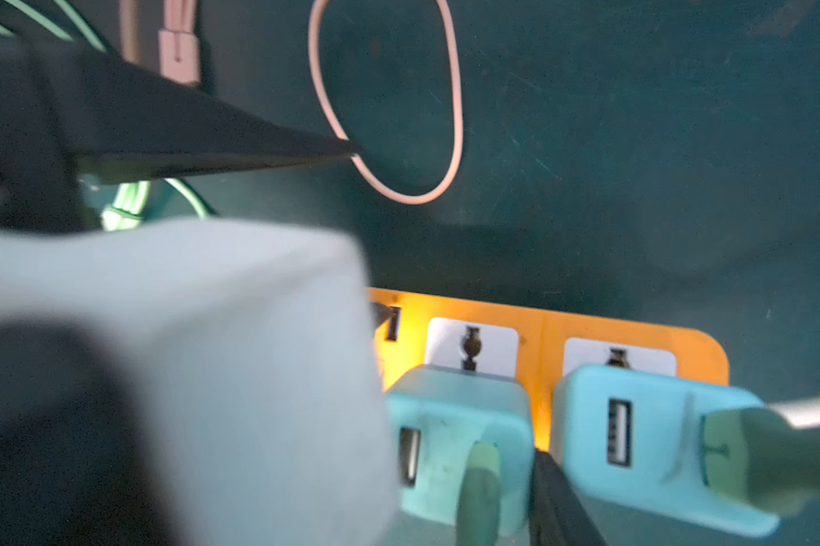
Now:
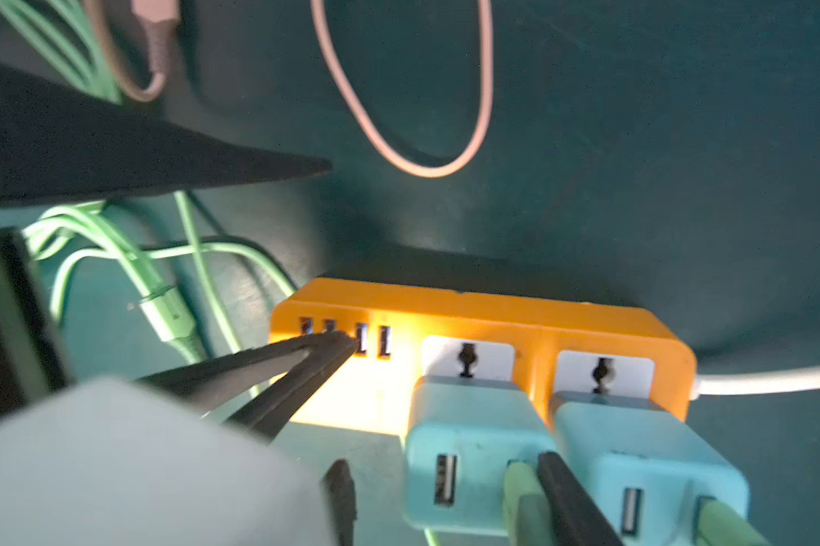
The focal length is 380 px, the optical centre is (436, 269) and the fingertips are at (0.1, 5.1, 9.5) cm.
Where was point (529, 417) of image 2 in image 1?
[517, 404]
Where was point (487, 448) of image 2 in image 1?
[451, 426]
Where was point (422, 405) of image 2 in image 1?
[404, 381]
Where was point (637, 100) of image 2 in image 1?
[588, 133]
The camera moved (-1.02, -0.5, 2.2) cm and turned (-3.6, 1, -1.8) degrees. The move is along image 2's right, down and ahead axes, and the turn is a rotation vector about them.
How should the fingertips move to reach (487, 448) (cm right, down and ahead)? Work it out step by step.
In image 1: (451, 426)
Lens distortion: small
Corrected for the turn = (451, 426) rotated by (3.6, -1, 1.8) degrees = (440, 399)
Disparity in y = 399 - 448 = -49 px
Pixels from centre = 399 - 269 = 130 px
Depth = (focal length * move down - pixels from centre * move ahead) / disparity = (380 * (-0.5) - 130 * 2.2) / (-49) = (-190 - 286) / (-49) = -476 / (-49) = 9.7 cm
Right of the camera ~ 1.3 cm
Down from the camera ~ 4.3 cm
Offset = (right, down, depth) - fingertips = (1.3, 4.3, 9.7) - (0.1, 5.1, 9.5) = (1.2, -0.8, 0.2) cm
Would closing now pinch that exact spot? maybe
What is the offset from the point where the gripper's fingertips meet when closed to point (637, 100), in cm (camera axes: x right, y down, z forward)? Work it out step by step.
In image 1: (588, 133)
Lens distortion: small
Corrected for the turn = (588, 133) rotated by (3.6, -1, 1.8) degrees = (589, 111)
Disparity in x = 589 - 637 = -48 px
Pixels from centre = 589 - 436 = 153 px
Depth = (focal length * move right - pixels from centre * move ahead) / disparity = (380 * (-1.02) - 153 * 2.2) / (-48) = (-387.6 - 336.6) / (-48) = -724.2 / (-48) = 15.1 cm
Right of the camera ~ 8.0 cm
Down from the camera ~ -6.2 cm
Offset = (right, down, depth) - fingertips = (8.0, -6.2, 15.1) - (0.1, 5.1, 9.5) = (7.9, -11.3, 5.6) cm
Would closing now pinch that exact spot? no
